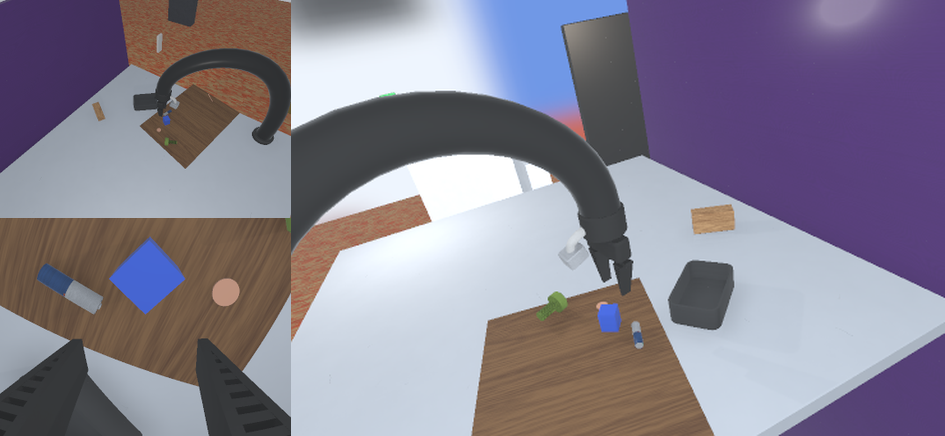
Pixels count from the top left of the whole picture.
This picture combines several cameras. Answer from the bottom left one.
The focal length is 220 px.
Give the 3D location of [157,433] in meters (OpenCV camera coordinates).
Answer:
(0.011, 0.122, 0.232)

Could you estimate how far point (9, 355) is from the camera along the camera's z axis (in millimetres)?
192

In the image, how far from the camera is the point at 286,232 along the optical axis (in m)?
0.13

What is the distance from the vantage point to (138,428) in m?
0.23

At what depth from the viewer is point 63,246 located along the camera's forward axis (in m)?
0.15

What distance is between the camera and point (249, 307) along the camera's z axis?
16.2cm

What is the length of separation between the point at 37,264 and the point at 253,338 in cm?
18.7

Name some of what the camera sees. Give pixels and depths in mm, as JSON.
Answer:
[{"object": "battery", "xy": [70, 288], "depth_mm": 146}, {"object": "block", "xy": [147, 276], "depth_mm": 116}, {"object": "coin", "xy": [225, 292], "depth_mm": 155}]

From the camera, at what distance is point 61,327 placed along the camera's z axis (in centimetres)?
17.5

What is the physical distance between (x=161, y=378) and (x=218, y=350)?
122 millimetres

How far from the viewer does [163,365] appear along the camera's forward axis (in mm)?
188

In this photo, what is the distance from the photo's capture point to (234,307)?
0.534 ft

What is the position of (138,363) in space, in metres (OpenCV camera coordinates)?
(-0.006, 0.031, 0.187)

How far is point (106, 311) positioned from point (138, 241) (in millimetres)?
58
